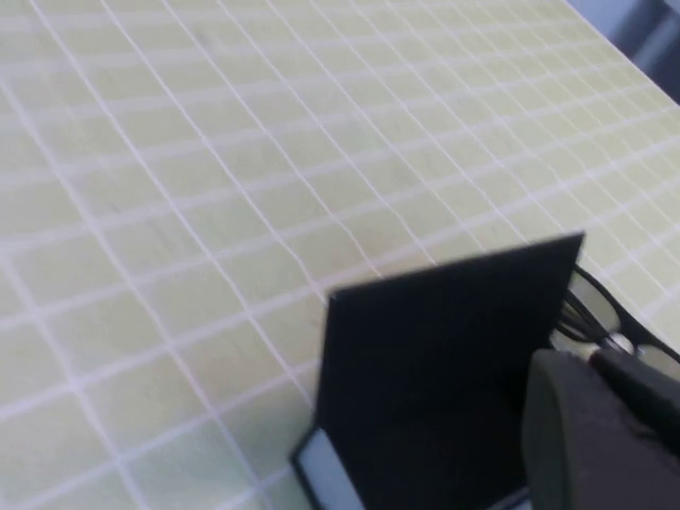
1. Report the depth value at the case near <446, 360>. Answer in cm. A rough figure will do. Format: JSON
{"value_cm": 31}
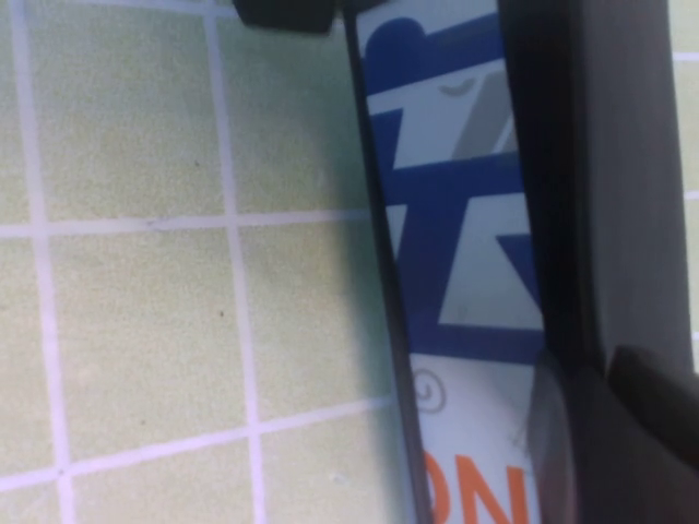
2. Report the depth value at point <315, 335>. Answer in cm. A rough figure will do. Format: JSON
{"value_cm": 17}
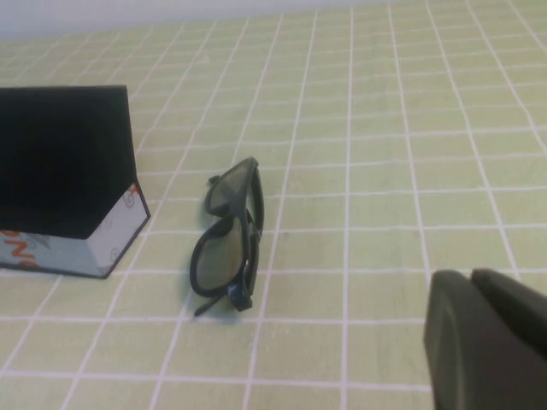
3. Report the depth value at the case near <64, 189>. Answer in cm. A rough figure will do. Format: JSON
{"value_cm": 37}
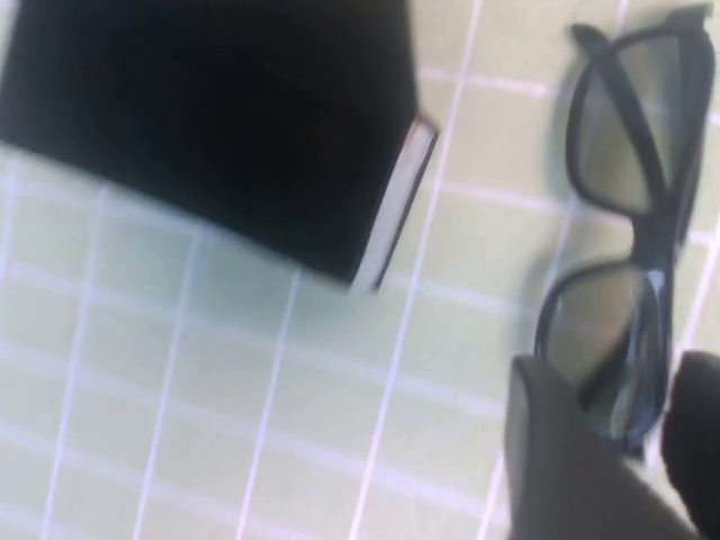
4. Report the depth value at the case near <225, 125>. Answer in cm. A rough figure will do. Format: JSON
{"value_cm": 25}
